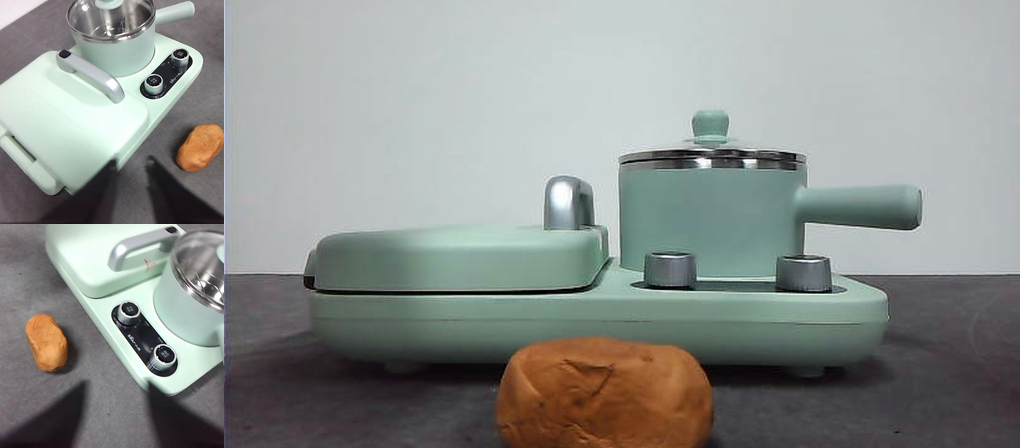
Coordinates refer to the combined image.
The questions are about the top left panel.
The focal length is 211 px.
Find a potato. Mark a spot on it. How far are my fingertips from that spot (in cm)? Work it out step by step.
Where the fingertips would meet: at (134, 163), depth ≈ 12.3 cm
Potato: at (201, 146), depth ≈ 32.9 cm
Ahead = object depth - fingertip depth = 32.9 - 12.3 = 20.6 cm
Right of the fingertips ≈ 10.5 cm
Down from the fingertips ≈ 2.4 cm
Straight-line distance = √(ahead² + right² + down²) = √(20.6² + 10.5² + 2.4²) = 23.2 cm
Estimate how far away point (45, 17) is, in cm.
64.8
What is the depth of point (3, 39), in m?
0.603
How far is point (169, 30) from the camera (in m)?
0.563
